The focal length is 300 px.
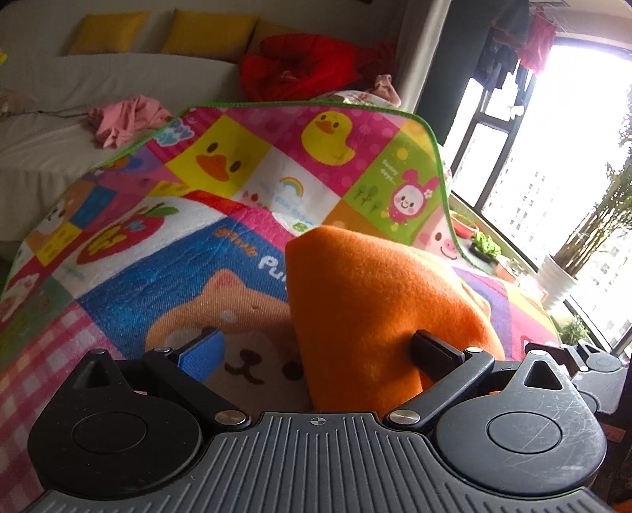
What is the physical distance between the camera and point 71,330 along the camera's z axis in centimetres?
15.1

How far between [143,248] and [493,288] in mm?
472

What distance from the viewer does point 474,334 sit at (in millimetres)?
137

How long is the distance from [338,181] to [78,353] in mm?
528

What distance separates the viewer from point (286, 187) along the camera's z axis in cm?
57.5

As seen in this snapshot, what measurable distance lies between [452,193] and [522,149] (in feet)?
3.19

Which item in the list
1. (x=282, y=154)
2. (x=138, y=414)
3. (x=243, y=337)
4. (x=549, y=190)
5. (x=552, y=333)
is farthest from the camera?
(x=549, y=190)

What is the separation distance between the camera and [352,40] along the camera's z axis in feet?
3.45

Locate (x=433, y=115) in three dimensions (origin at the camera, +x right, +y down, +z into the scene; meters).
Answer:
(0.469, -0.578, 1.013)

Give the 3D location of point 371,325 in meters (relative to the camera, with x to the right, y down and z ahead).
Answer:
(0.026, 0.030, 0.134)

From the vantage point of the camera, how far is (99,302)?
0.593ft

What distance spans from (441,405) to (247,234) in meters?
0.28

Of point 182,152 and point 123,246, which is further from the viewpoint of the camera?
point 182,152

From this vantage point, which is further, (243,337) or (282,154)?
(282,154)

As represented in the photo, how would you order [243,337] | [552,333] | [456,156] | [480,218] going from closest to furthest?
[243,337]
[552,333]
[480,218]
[456,156]

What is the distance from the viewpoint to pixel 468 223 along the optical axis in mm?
2443

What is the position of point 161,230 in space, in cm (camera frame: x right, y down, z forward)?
(-16.2, -3.1, 27.8)

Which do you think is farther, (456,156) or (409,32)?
(456,156)

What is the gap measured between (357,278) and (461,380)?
3.07 inches

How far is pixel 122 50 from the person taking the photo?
837 millimetres

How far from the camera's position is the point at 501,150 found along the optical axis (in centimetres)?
230.1

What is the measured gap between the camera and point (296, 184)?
0.57 metres

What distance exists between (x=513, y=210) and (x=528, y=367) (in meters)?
2.85
